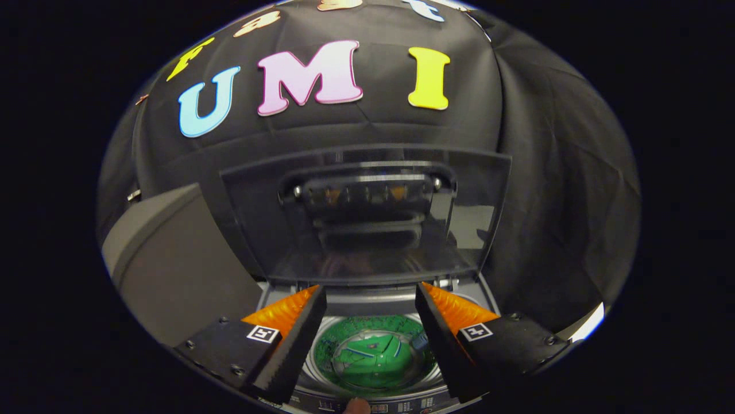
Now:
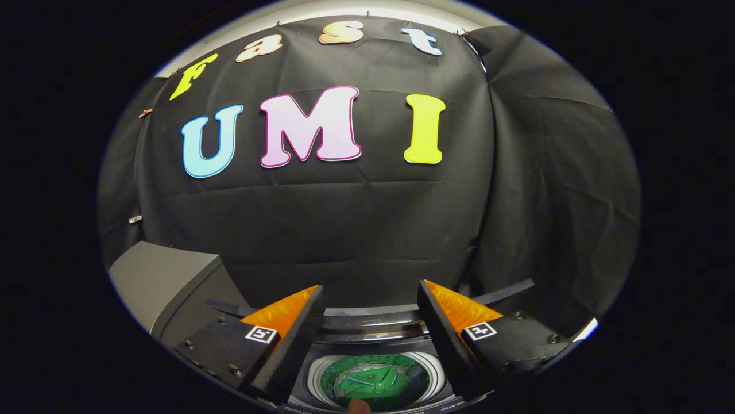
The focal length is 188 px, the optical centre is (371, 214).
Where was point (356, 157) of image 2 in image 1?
[358, 99]
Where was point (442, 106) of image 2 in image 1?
[446, 59]
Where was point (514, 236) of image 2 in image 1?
[524, 191]
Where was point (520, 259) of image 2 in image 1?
[530, 216]
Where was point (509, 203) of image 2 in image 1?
[518, 156]
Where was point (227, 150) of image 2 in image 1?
[224, 106]
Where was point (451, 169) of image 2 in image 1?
[458, 117]
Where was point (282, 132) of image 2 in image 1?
[280, 82]
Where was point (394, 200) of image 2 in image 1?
[398, 143]
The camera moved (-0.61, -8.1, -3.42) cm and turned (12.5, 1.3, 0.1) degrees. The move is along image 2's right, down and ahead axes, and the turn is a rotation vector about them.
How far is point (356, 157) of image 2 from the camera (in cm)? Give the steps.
Match in image 1: (358, 99)
Lens distortion: too large to triangulate
Depth by eye ≈ 60.5 cm
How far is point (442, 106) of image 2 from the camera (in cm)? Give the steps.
Match in image 1: (446, 59)
Lens distortion: too large to triangulate
Depth by eye ≈ 58.6 cm
